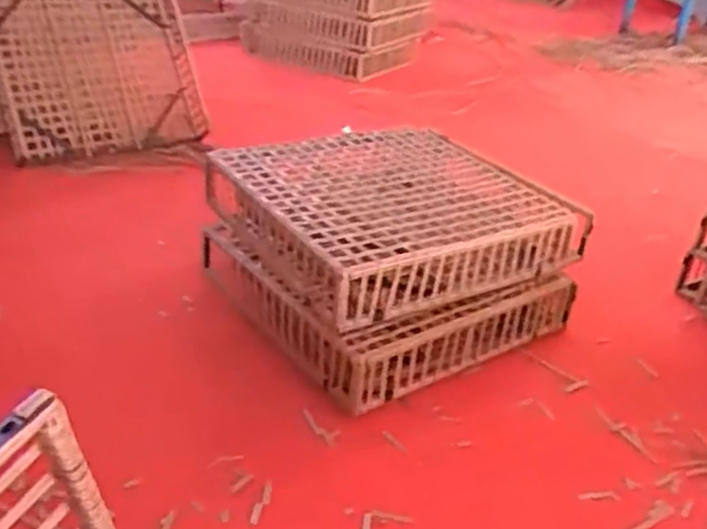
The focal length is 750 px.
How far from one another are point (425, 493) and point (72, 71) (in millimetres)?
1802

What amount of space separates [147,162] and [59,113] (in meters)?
0.327

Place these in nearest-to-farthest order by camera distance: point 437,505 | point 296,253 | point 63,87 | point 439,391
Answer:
point 437,505
point 439,391
point 296,253
point 63,87

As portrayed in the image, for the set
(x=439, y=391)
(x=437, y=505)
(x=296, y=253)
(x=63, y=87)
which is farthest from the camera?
(x=63, y=87)

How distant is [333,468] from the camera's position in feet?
4.407

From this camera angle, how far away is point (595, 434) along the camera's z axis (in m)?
1.501

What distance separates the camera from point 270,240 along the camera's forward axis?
68.41 inches

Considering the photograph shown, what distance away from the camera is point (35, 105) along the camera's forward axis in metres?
2.416

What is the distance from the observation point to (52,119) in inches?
95.69

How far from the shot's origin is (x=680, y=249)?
217.7 centimetres

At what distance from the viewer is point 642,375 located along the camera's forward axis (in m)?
1.734

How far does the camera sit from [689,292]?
6.509 ft

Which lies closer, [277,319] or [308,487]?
[308,487]

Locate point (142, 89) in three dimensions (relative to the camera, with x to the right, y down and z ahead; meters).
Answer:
(-0.686, -0.569, 2.451)

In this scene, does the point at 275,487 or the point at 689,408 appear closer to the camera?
the point at 275,487

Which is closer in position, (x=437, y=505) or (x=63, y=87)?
(x=437, y=505)

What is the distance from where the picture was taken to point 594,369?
1.672 metres

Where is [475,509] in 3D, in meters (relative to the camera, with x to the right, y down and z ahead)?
(0.209, 0.419, 1.288)

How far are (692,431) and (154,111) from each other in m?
1.895

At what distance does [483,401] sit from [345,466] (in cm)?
33.2

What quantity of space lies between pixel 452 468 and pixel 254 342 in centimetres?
49.9

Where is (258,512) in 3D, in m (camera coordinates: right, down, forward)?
(-0.159, 0.415, 1.261)

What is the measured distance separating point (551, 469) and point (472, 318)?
343 millimetres
